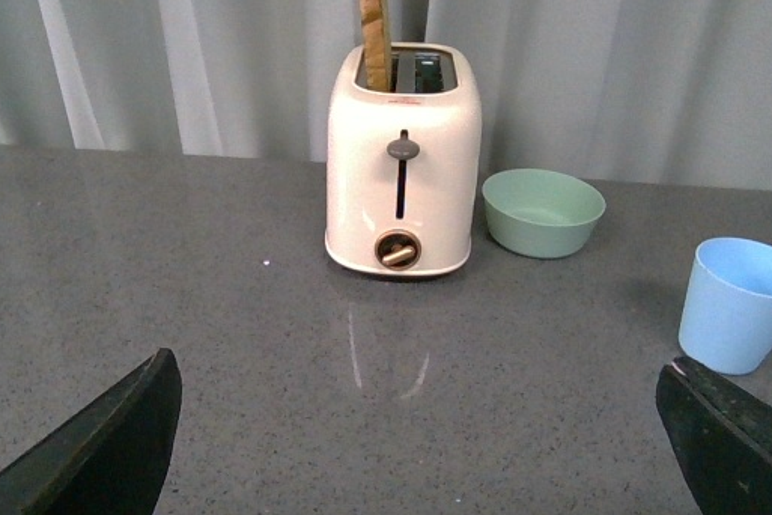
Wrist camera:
> How far do the fingertips need to slide left or right to match up with the cup near 733,300?
(A) right by 0.25 m
(B) left by 0.25 m
(A)
